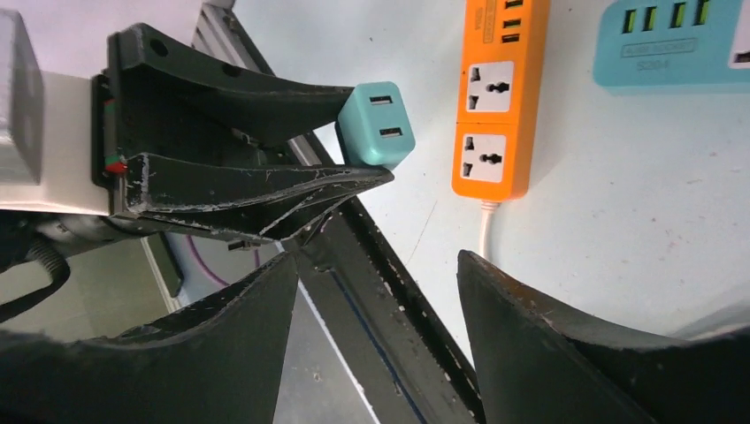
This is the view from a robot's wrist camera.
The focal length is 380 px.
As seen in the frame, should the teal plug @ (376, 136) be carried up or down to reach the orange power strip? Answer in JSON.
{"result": "up"}
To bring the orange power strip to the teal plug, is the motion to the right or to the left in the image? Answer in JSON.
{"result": "left"}
